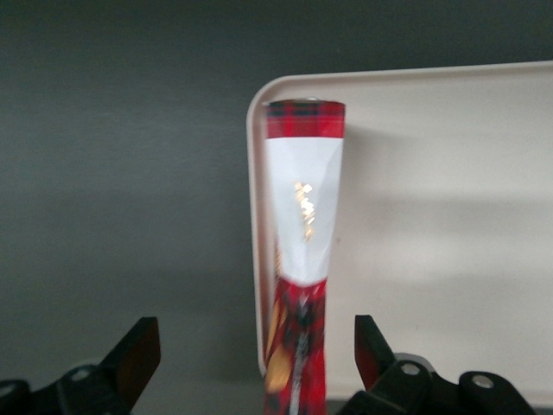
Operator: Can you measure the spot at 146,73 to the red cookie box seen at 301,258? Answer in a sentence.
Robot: The spot at 146,73 and the red cookie box seen at 301,258 sit about 207 millimetres from each other.
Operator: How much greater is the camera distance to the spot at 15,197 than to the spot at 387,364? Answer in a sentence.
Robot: The camera's distance to the spot at 15,197 is greater than its distance to the spot at 387,364 by 189 millimetres.
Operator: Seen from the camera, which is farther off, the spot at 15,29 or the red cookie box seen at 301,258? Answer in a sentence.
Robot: Between the spot at 15,29 and the red cookie box seen at 301,258, the greater distance from the camera belongs to the spot at 15,29.
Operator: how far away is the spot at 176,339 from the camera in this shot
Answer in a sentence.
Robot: From the viewpoint of this photo, the spot at 176,339 is 306 millimetres away.
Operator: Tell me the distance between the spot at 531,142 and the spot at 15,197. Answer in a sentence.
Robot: The straight-line distance between the spot at 531,142 and the spot at 15,197 is 430 millimetres.
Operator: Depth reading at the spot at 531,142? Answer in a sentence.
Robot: The range from the camera to the spot at 531,142 is 246 millimetres.
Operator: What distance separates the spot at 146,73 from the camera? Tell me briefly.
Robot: The spot at 146,73 is at a depth of 269 millimetres.
